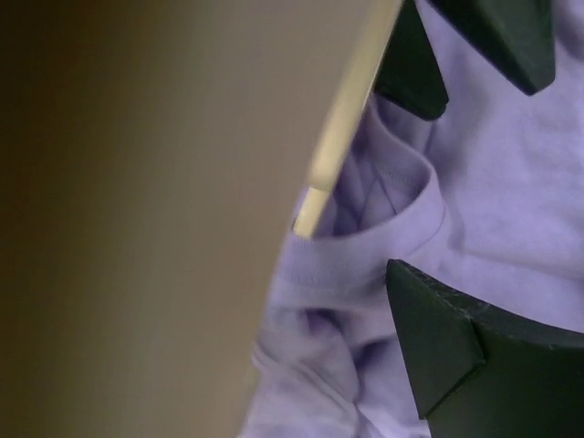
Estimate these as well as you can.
**Question:** Let me know the depth of the point at (533, 299).
**Answer:** 170 mm

**Question:** distance camera the point at (545, 283)
**Answer:** 166 mm

**Question:** For my depth test, please say which of the point at (477, 21) and the point at (489, 205) is the farther object.
**Answer:** the point at (489, 205)

**Question:** quick check: the point at (526, 407) or the point at (388, 278) closer to cam?
**Answer:** the point at (526, 407)

**Question:** If I'm looking through this camera, how far away is the point at (356, 243)?
**Answer:** 143 mm

**Question:** So how far is the point at (477, 21) from the point at (526, 407)?
**Answer:** 86 mm

